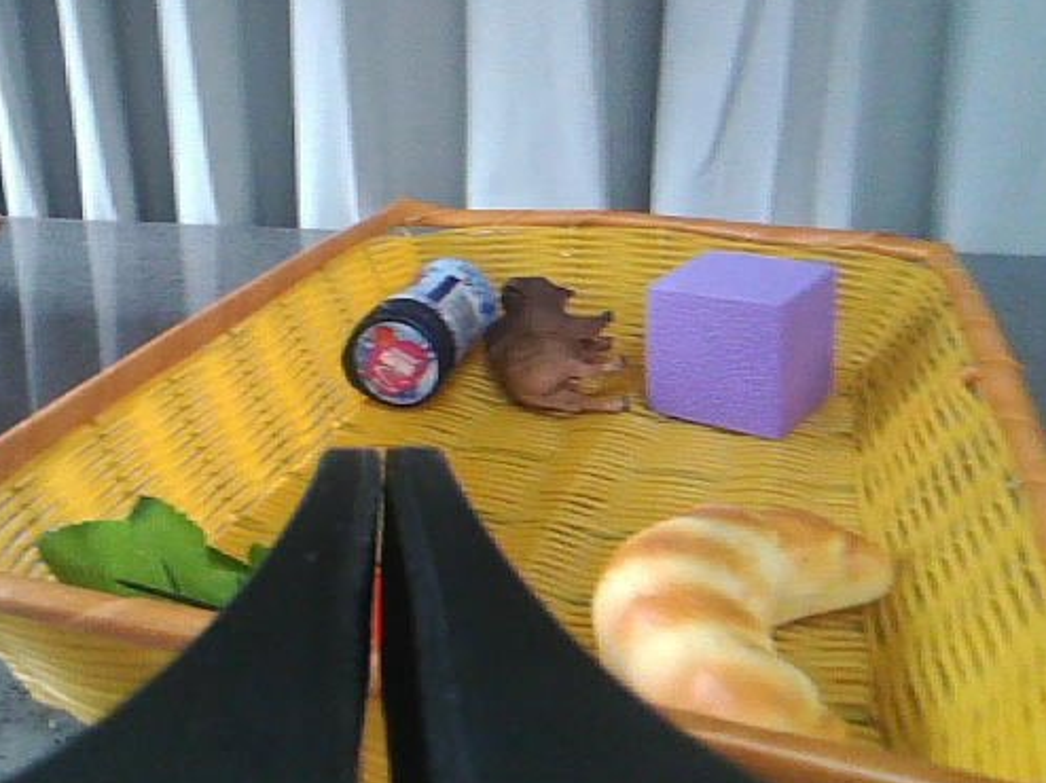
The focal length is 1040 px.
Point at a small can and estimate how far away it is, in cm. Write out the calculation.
Position in the image: (403, 348)
Edges: (385, 301), (458, 361)
Size in the image = sqrt((458 - 385)^2 + (361 - 301)^2) = 94 px
Real size: about 4.3 cm
Distance from the camera = focal length * real size / size in the image = 1040 * 4.3 / 94 = 47.6 cm
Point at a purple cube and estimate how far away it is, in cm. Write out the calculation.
Position in the image: (737, 320)
Edges: (646, 338), (832, 348)
Size in the image = sqrt((832 - 646)^2 + (348 - 338)^2) = 186 px
Real size: about 8.1 cm
Distance from the camera = focal length * real size / size in the image = 1040 * 8.1 / 186 = 45.3 cm
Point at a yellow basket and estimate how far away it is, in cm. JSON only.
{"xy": [926, 453], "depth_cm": 36.6}
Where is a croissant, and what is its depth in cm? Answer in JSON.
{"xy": [695, 591], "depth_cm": 28.2}
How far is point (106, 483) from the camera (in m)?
0.338
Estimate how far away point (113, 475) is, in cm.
34.1
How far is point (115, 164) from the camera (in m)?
0.873
